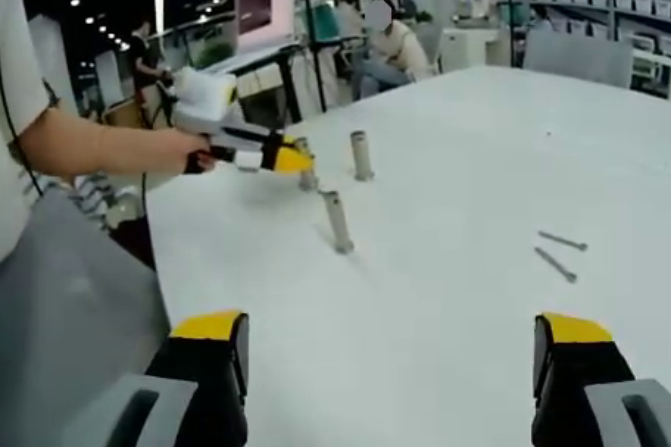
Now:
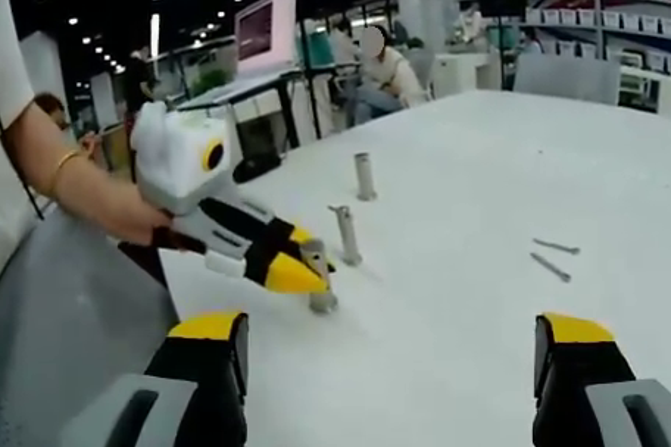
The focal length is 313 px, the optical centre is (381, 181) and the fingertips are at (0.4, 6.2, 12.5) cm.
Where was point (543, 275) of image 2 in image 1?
[547, 272]
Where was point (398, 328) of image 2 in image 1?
[390, 325]
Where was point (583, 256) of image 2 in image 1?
[590, 252]
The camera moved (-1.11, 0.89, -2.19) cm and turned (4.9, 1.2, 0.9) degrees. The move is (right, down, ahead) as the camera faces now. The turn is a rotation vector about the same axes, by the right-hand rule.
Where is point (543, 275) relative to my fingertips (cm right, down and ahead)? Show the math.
Same point in image 1: (547, 272)
Lens distortion: too large to triangulate
Depth by eye ~ 25.4 cm
Right of the camera ~ 15.0 cm
Down from the camera ~ 8.7 cm
Offset = (right, down, depth) - fingertips = (15.0, 8.7, 25.4) - (0.4, 6.2, 12.5) = (14.6, 2.5, 12.9) cm
Between the fingers? no
